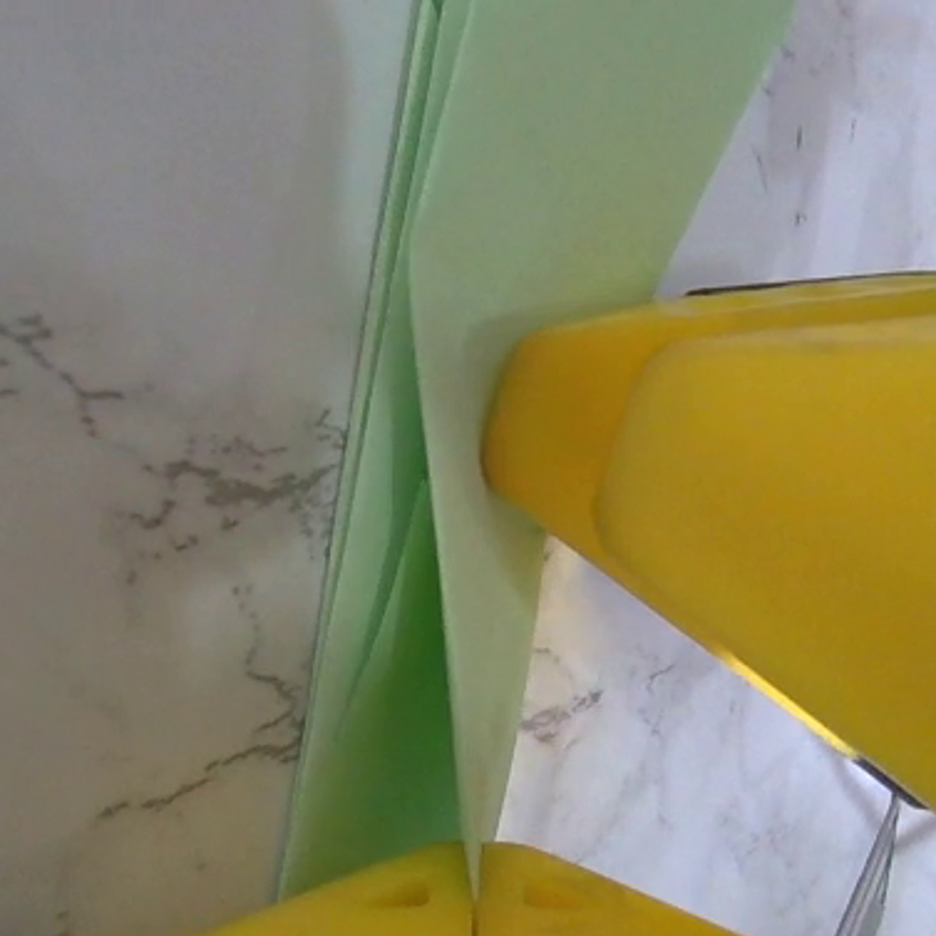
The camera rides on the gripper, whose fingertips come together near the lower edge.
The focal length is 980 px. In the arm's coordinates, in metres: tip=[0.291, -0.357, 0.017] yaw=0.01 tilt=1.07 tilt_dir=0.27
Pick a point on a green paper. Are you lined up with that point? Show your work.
Green paper: pixel (564, 125)
Where the gripper would land if lowered straight down: (399, 868)
Error right in the picture: about 0.031 m
Error up in the picture: about 0.074 m
Picture right, in the arm's axes = (cos(yaw), sin(yaw)) = (cos(0.01), sin(0.01)) = (1.000, 0.010)
Picture up, in the arm's axes = (-sin(yaw), cos(yaw)) = (-0.010, 1.000)
Move = error right * picture right + error up * picture up = 0.031 * (1.000, 0.010) + 0.074 * (-0.010, 1.000) = (0.030, 0.074) m
Goal = tip + move = (0.291, -0.357) + (0.030, 0.074) = (0.321, -0.283) m
Length of the move = sqrt(0.030^2 + 0.074^2) = 0.080 m
Lined up (within 0.02 m)? 0.080 >= 0.02, so no
